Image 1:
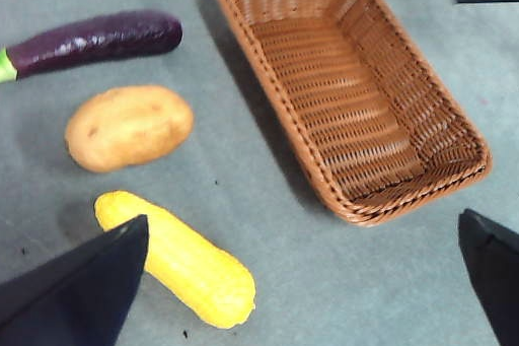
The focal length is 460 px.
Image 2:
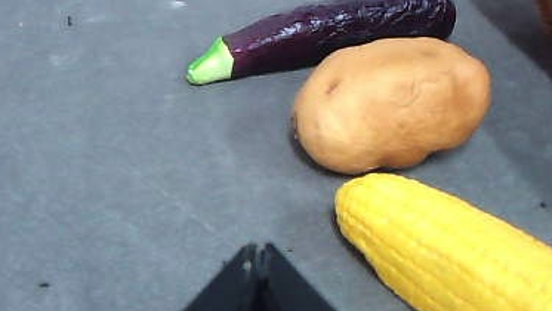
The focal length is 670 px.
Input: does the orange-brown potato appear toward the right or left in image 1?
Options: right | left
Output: left
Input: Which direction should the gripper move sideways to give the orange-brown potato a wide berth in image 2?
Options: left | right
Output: left
